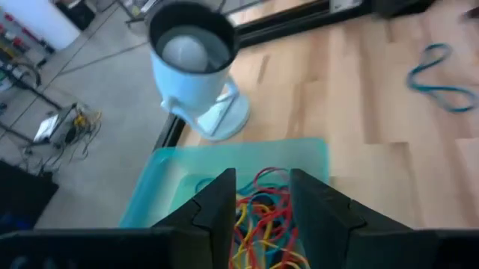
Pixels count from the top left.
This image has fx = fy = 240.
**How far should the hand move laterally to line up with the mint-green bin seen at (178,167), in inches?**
4 in left

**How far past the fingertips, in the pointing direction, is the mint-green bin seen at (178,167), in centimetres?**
approximately 25 cm

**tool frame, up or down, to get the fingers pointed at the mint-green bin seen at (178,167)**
down

